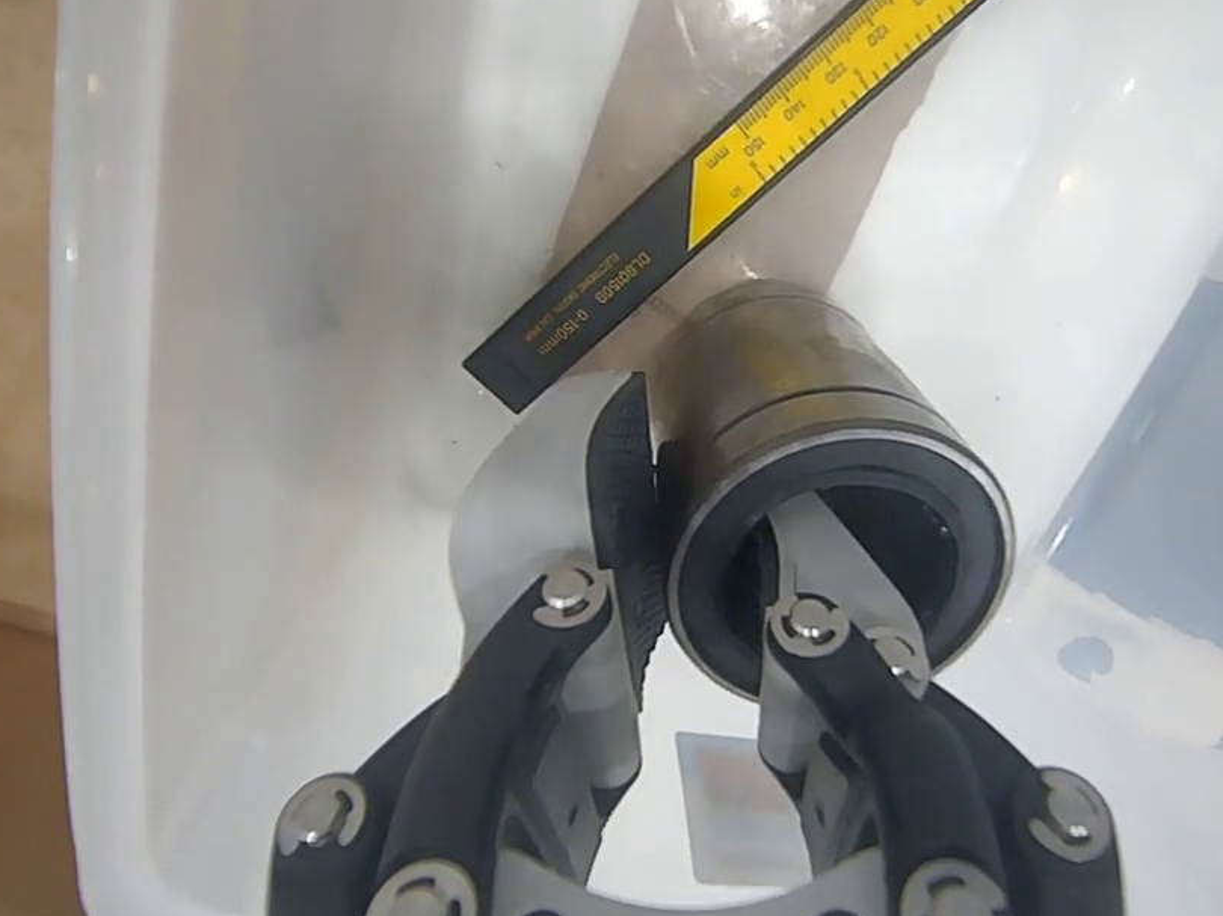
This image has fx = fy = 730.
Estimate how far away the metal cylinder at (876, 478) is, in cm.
11.2
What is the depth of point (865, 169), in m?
0.148
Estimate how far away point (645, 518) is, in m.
0.120
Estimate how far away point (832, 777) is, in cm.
8.3
